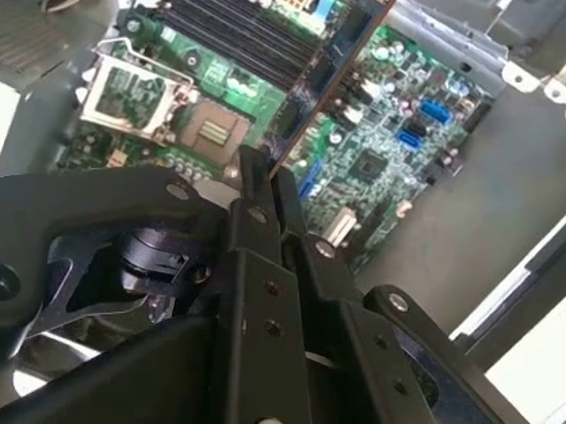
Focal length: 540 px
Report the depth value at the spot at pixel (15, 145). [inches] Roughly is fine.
10
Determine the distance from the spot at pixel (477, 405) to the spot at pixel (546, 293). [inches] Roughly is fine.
7
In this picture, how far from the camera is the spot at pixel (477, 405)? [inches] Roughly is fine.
4
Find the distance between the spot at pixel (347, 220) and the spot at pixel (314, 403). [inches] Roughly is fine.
13
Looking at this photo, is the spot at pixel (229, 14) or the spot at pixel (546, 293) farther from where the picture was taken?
spot at pixel (229, 14)
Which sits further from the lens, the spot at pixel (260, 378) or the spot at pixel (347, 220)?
spot at pixel (347, 220)
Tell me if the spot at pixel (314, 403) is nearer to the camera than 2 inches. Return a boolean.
false
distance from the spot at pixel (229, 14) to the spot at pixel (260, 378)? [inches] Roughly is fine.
12
